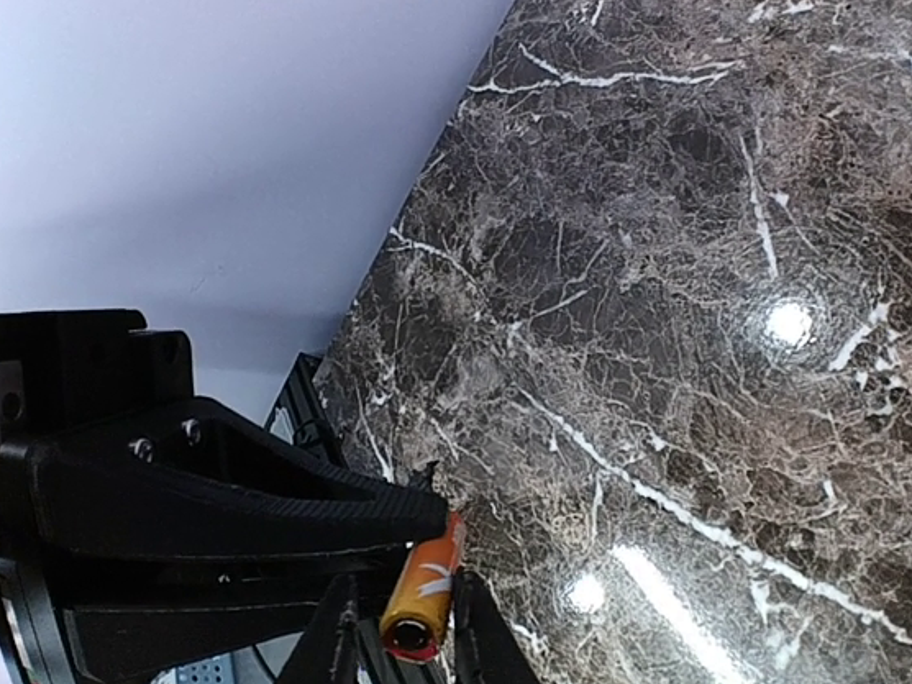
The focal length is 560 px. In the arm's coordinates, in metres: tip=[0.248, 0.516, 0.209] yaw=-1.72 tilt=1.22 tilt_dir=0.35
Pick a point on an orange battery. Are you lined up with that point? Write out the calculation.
Orange battery: at (415, 615)
Spot straight below the gripper: (761, 561)
Error right in the image ≈ 0.015 m (measured parallel to the ground, though from here the point appears left of the landing spot)
Error up in the image ≈ -0.004 m
Image right, in the arm's axes = (cos(yaw), sin(yaw)) = (cos(-1.72), sin(-1.72)) = (-0.149, -0.989)
Image up, in the arm's axes = (-sin(yaw), cos(yaw)) = (0.989, -0.149)
Move = error right × image right + error up × image up = 0.015 × (-0.149, -0.989) + (-0.004) × (0.989, -0.149) = (-0.006, -0.014) m
New position = tip + move = (0.248, 0.516) + (-0.006, -0.014) = (0.242, 0.502) m
Length of the move = √((-0.006)² + (-0.014)²) = 0.015 m
Lined up (within 0.02 m)? 0.015 < 0.02, so yes
